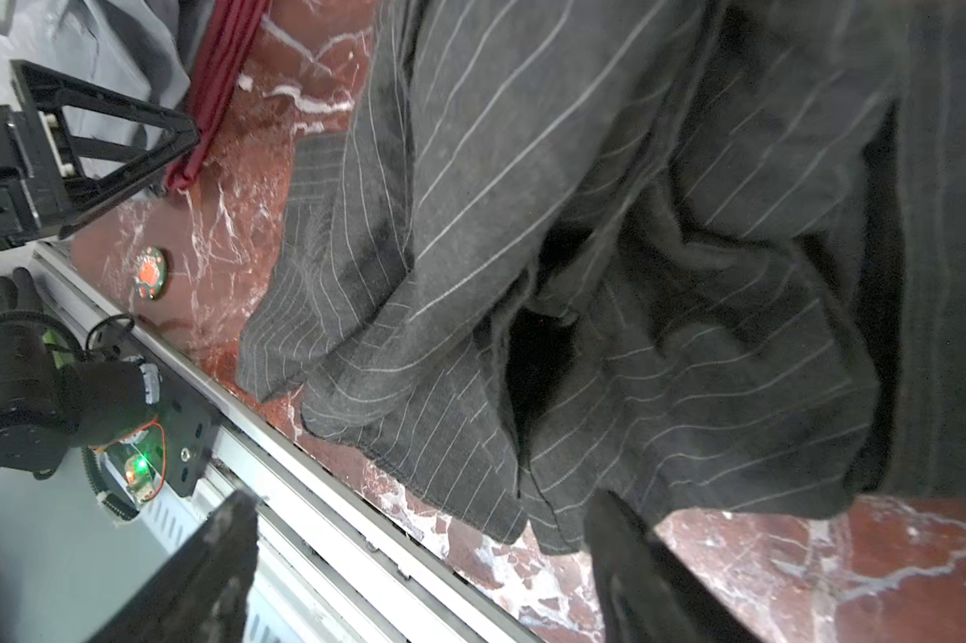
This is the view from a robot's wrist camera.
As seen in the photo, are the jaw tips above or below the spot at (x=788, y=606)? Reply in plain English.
In the photo, the jaw tips are above the spot at (x=788, y=606).
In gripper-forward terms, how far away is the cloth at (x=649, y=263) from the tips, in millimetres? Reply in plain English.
I'd say 91 millimetres.
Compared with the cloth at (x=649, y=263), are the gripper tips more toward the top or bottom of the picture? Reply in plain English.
The gripper tips are nearer the bottom of the picture than the cloth at (x=649, y=263).
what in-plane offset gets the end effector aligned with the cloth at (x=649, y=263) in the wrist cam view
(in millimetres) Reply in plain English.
Adjust 93 millimetres to the right and 8 millimetres up.
